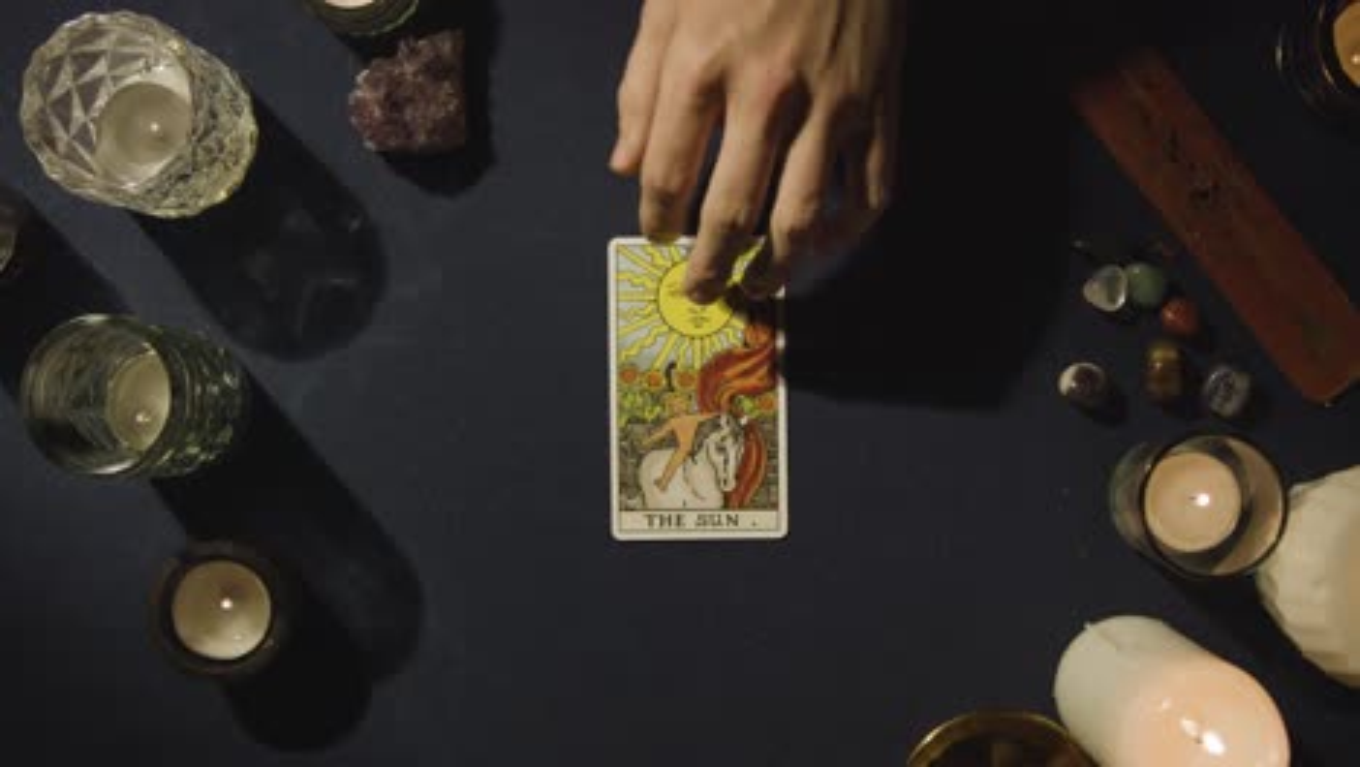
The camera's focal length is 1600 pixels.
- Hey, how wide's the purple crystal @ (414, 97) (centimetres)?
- approximately 4.6 centimetres
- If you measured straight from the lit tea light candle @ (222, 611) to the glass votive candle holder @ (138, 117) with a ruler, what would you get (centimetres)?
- approximately 19.0 centimetres
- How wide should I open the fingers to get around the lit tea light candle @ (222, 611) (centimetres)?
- approximately 4.9 centimetres
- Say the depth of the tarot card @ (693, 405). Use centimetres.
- approximately 62.4 centimetres
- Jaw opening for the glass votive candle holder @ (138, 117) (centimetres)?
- approximately 9.0 centimetres
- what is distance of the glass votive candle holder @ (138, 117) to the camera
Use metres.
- approximately 0.606 metres
